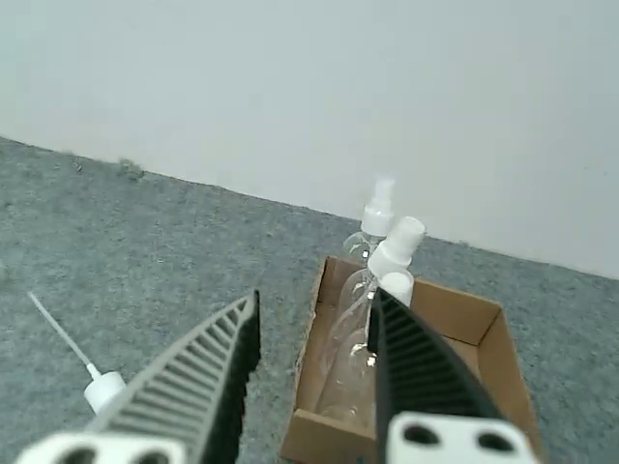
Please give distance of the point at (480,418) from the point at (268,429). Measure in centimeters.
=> Roughly 23.5 centimeters.
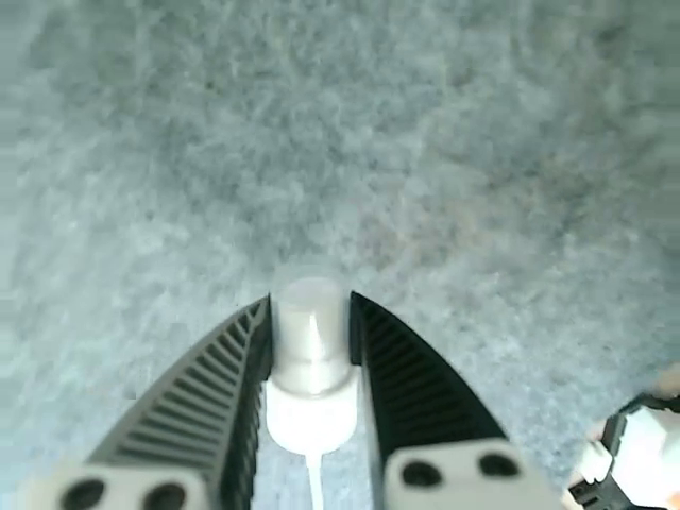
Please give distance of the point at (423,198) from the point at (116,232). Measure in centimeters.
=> Roughly 9.3 centimeters.
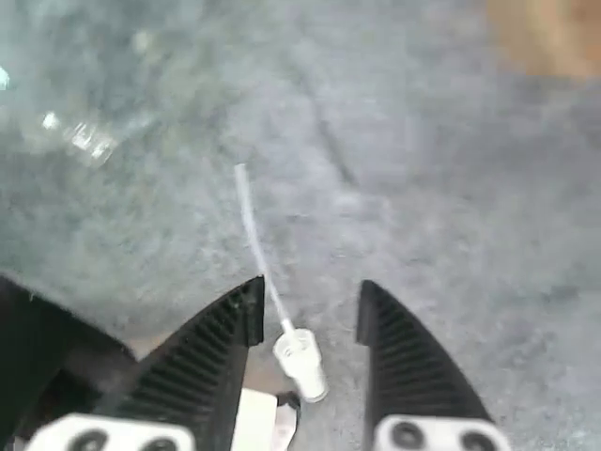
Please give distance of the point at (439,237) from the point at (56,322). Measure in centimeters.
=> Roughly 21.1 centimeters.
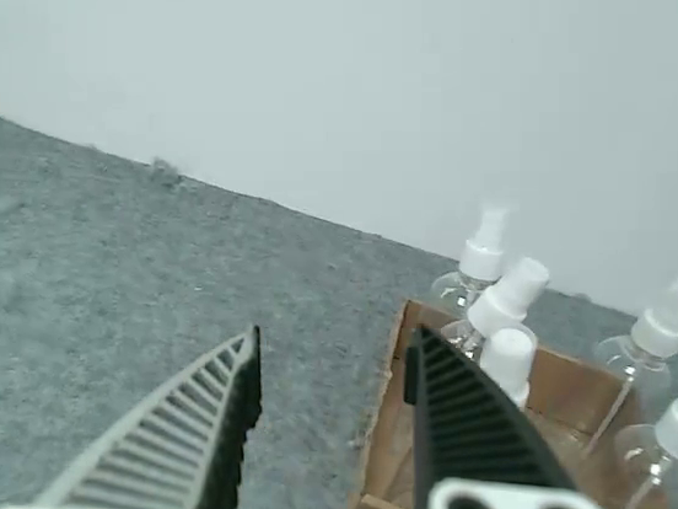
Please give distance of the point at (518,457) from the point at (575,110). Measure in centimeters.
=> Roughly 41.1 centimeters.
